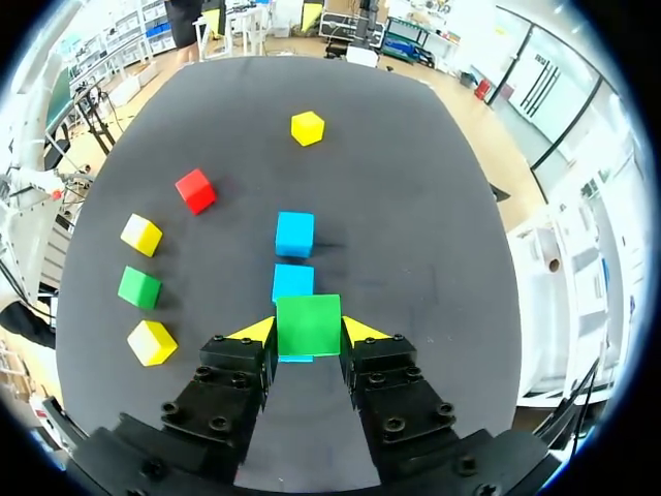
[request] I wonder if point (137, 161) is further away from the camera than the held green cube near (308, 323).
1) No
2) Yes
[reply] 2
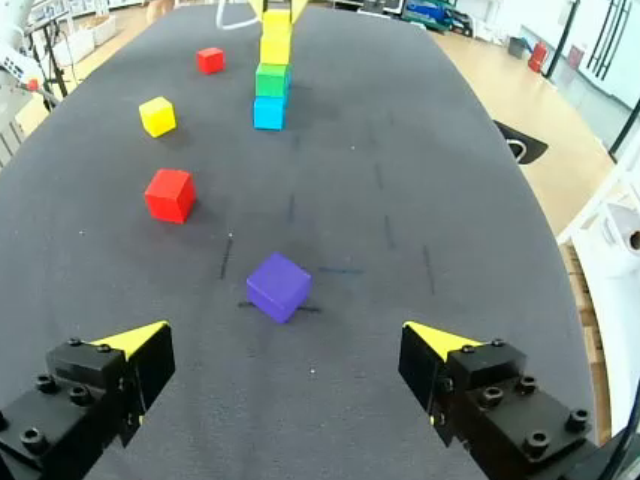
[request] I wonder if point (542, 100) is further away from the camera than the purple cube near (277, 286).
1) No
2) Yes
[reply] 2
